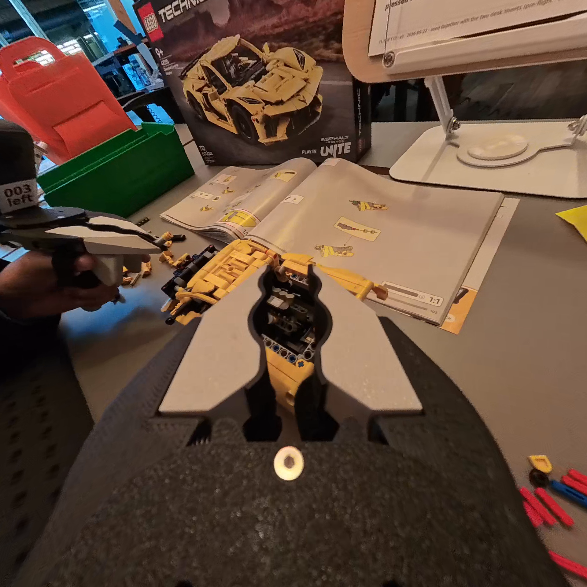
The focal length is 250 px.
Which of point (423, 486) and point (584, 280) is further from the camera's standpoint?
point (584, 280)

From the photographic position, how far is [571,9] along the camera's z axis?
174mm

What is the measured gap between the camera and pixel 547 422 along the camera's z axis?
0.149m

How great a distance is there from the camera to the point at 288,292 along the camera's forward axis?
0.790 ft

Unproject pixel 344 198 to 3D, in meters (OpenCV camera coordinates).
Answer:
(0.068, -0.126, 0.327)

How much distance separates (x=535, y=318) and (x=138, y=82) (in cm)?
483.0

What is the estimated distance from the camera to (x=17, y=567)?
0.512 feet

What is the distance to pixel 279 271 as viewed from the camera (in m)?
0.229

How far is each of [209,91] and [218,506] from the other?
0.593m

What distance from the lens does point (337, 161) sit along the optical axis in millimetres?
361

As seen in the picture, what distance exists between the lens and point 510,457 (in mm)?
144

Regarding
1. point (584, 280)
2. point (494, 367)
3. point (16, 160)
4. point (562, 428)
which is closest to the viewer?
point (562, 428)

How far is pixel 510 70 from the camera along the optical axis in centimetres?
207.8

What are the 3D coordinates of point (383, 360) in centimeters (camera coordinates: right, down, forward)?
(2.8, 2.1, 7.7)

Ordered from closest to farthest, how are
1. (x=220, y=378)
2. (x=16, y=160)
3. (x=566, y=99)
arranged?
(x=220, y=378)
(x=16, y=160)
(x=566, y=99)

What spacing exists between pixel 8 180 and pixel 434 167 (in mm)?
488

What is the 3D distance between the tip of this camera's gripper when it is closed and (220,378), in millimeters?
92

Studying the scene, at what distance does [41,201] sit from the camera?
2.617 ft

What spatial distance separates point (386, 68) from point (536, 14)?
11.3 cm

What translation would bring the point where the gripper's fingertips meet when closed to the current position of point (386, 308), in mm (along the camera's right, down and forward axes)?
(87, 29, 76)

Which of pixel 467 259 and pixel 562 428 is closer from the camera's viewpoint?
pixel 562 428

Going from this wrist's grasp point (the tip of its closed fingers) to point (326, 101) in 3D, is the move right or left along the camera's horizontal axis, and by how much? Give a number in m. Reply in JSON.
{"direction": "right", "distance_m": 0.050}

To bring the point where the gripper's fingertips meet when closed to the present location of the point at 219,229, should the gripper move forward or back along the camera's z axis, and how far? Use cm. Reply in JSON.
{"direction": "forward", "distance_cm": 18.8}

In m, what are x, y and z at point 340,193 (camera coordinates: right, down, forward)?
(0.063, -0.133, 0.330)

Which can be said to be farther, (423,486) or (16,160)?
(16,160)

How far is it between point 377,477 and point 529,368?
19.0 centimetres

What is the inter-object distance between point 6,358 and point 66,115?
901 mm
